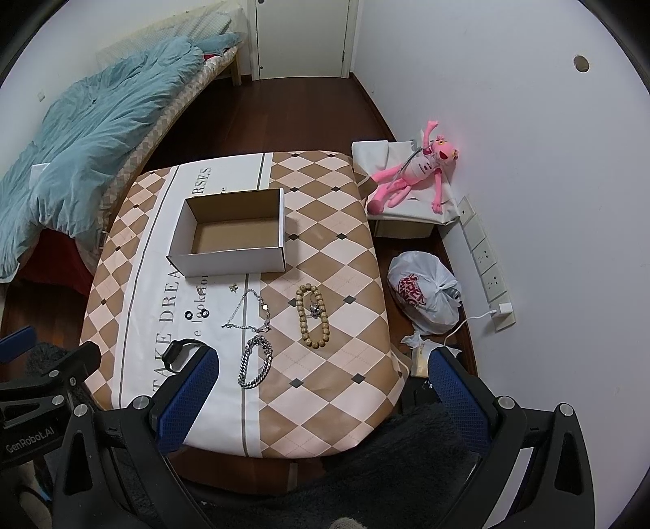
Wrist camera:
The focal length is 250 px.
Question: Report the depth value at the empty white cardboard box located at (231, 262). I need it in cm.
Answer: 35.5

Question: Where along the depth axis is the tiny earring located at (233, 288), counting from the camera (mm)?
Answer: 377

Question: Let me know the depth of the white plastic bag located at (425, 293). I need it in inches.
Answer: 26.7

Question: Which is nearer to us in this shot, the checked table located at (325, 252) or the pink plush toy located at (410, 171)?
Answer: checked table

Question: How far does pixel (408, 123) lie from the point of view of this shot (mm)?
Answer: 1019

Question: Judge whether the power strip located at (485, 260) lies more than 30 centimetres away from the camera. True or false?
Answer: True

